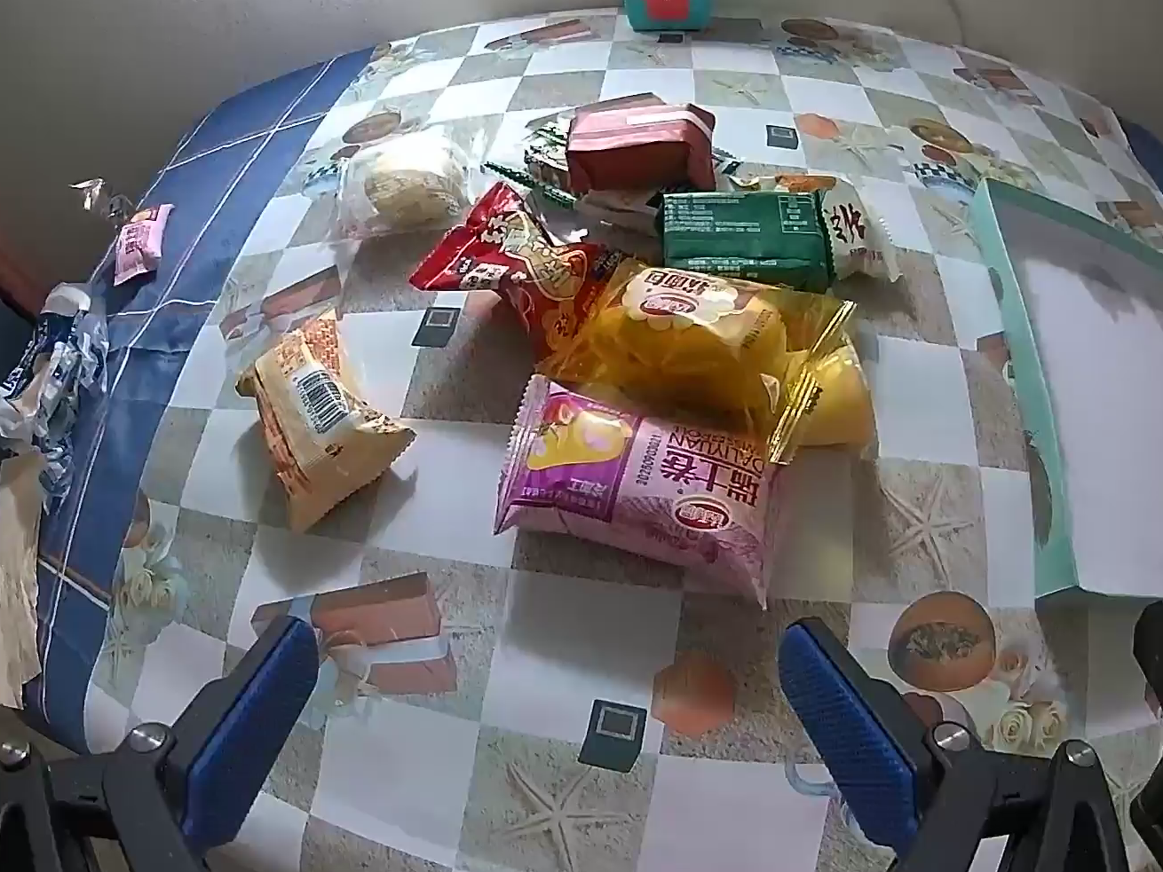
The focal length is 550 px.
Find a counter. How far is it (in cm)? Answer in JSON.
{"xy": [460, 788], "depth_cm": 17.6}
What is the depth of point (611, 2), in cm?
37.6
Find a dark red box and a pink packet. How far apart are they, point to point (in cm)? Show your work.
Dark red box: at (642, 145), depth ~ 21.2 cm
Pink packet: at (637, 490), depth ~ 17.2 cm
Gap across the image ~ 15.3 cm
Depth gap = 21.2 - 17.2 = 4.0 cm
Distance = sqrt(gap across the image**2 + depth gap**2) = sqrt(15.3**2 + 4.0**2) = 15.8 cm
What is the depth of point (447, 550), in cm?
21.6
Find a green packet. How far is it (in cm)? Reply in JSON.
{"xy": [748, 242], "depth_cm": 19.9}
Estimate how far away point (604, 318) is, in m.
0.19
